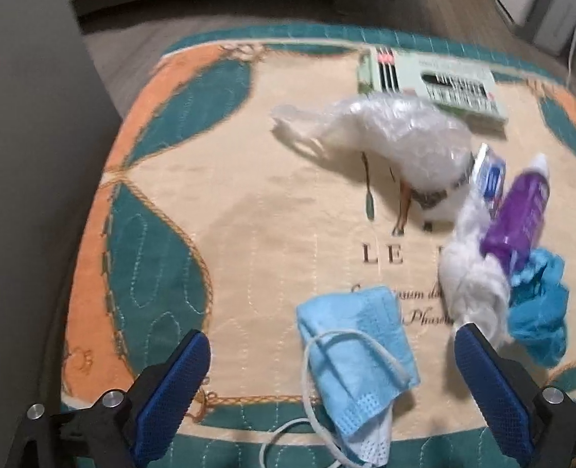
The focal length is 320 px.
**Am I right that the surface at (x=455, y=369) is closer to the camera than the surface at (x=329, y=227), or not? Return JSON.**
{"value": true}

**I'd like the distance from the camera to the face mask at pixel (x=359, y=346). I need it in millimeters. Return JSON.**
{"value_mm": 130}

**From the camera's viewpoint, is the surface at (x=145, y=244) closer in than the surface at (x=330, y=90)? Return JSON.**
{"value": true}

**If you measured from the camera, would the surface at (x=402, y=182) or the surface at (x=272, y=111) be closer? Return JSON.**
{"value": "surface at (x=402, y=182)"}

